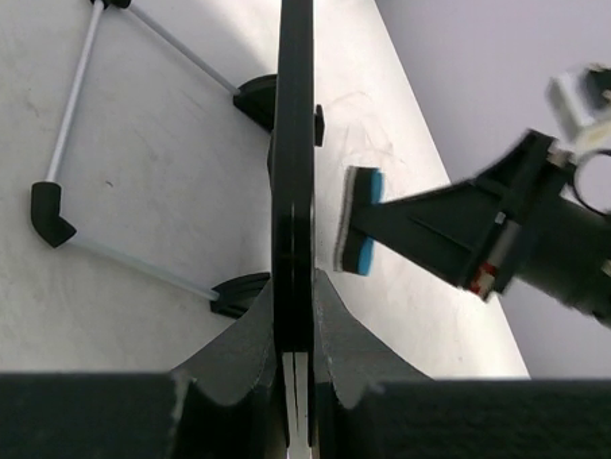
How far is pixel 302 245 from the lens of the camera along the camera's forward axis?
8.6 centimetres

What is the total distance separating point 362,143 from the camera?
0.525 metres

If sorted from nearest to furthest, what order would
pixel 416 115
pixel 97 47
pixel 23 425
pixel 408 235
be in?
1. pixel 23 425
2. pixel 97 47
3. pixel 408 235
4. pixel 416 115

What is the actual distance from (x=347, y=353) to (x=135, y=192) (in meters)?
0.192

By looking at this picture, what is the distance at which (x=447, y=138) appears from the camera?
79.8 cm

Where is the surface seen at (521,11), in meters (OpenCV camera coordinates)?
(0.300, -0.302, 0.725)

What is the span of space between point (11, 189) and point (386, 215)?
21.0cm

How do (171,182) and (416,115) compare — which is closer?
(171,182)

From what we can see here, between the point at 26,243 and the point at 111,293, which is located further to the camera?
the point at 111,293

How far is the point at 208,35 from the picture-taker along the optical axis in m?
0.359

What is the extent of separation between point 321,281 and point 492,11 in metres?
0.736

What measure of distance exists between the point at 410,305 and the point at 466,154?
1.270 feet

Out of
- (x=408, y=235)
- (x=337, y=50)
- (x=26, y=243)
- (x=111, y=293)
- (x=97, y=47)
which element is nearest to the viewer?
(x=26, y=243)

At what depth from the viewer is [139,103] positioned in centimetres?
27.9

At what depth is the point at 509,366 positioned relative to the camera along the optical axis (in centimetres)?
67.2

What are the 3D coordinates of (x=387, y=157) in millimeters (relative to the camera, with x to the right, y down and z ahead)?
(89, -78, 573)

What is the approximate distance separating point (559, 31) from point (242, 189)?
1.942 feet

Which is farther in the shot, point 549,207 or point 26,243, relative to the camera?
point 549,207

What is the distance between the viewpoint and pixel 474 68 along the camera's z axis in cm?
76.6

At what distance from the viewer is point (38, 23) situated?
0.793ft

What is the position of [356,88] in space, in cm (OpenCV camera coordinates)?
(5.5, -15.2, 56.9)

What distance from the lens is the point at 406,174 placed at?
0.603 metres

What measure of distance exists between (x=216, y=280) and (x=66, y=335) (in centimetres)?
9.1
